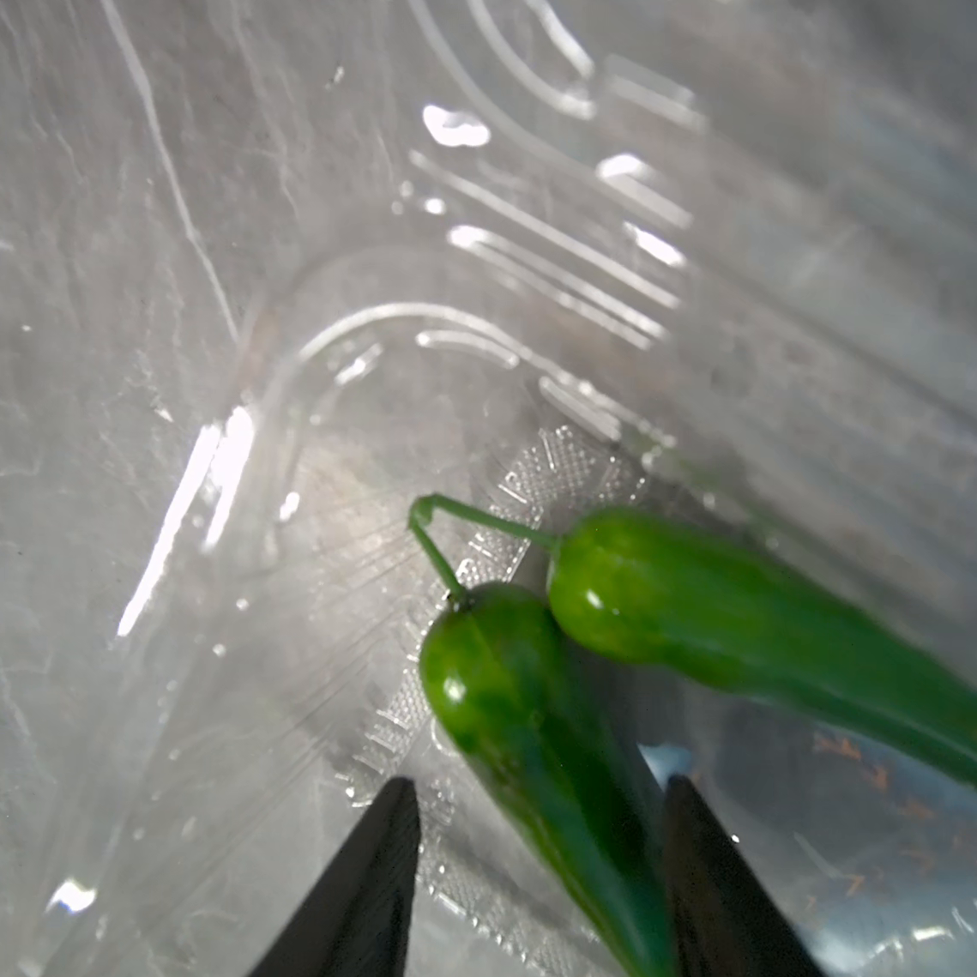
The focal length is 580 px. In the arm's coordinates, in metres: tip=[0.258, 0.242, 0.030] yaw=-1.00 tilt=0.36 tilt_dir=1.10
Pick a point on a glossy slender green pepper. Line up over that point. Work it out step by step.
Glossy slender green pepper: pixel (499, 682)
Where the gripper would land: (540, 810)
Gap right in the picture: about -0.006 m
Gap up in the picture: about 0.022 m
Picture right, in the arm's axes = (cos(yaw), sin(yaw)) = (cos(-1.00), sin(-1.00)) = (0.540, -0.841)
Picture up, in the arm's axes = (-sin(yaw), cos(yaw)) = (0.841, 0.540)
Move = gap right * picture right + gap up * picture up = -0.006 * (0.540, -0.841) + 0.022 * (0.841, 0.540) = (0.015, 0.017) m
New position = tip + move = (0.258, 0.242) + (0.015, 0.017) = (0.273, 0.259) m
Length of the move = sqrt(0.015^2 + 0.017^2) = 0.023 m
Lined up before the move (within 0.02 m)? 0.023 >= 0.02, so no
